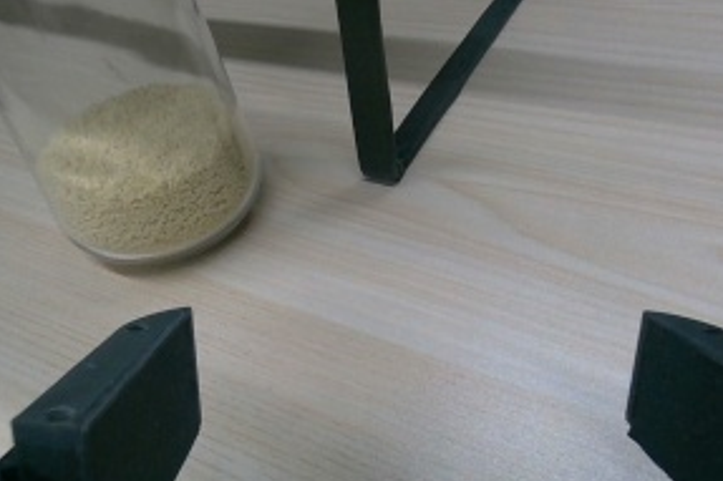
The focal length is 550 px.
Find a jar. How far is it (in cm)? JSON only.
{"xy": [102, 69], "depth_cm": 9.8}
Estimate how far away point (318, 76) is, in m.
0.190
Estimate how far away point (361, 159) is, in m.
0.137
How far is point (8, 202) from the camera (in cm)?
15.8
